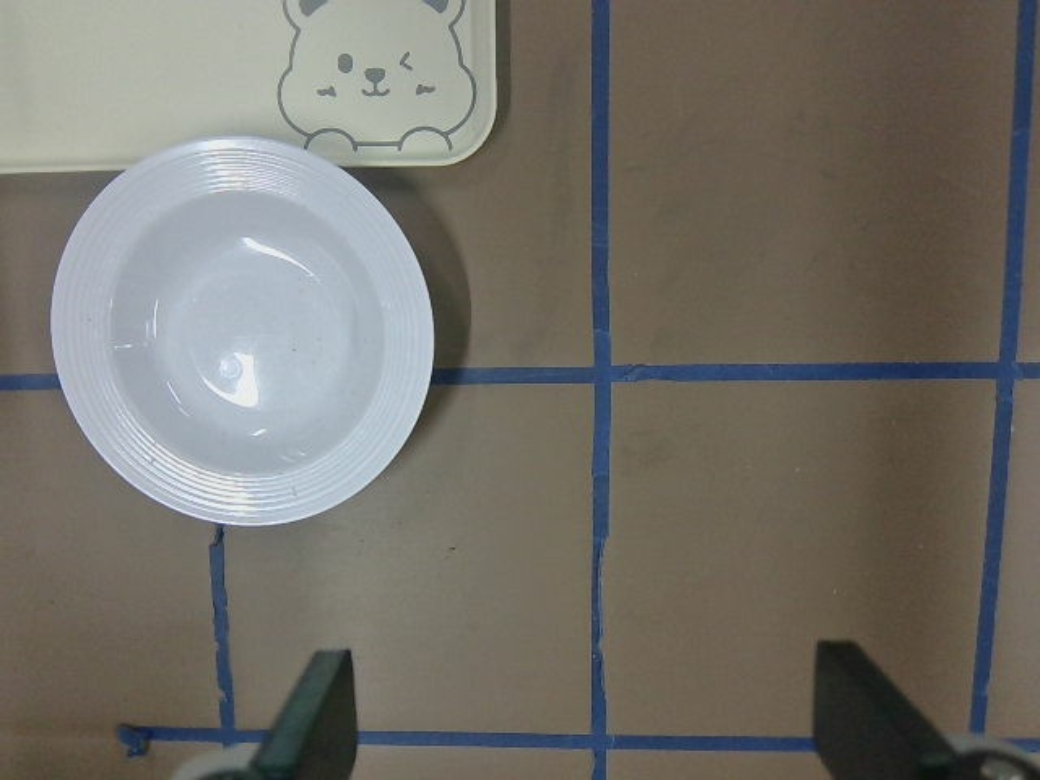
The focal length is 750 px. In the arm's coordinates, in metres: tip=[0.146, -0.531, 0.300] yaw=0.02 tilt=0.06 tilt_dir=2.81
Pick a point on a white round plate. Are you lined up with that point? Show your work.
White round plate: at (244, 320)
Where the gripper would land: (574, 449)
Error right in the image ≈ -0.199 m
Error up in the image ≈ 0.082 m
Image right, in the arm's axes = (cos(yaw), sin(yaw)) = (cos(0.02), sin(0.02)) = (1.000, 0.020)
Image up, in the arm's axes = (-sin(yaw), cos(yaw)) = (-0.020, 1.000)
Move = error right * image right + error up * image up = -0.199 * (1.000, 0.020) + 0.082 * (-0.020, 1.000) = (-0.201, 0.078) m
Goal = tip + move = (0.146, -0.531) + (-0.201, 0.078) = (-0.055, -0.453) m
Length of the move = sqrt((-0.201)^2 + 0.078^2) = 0.216 m
Lined up (within 0.02 m)? 0.216 >= 0.02, so no
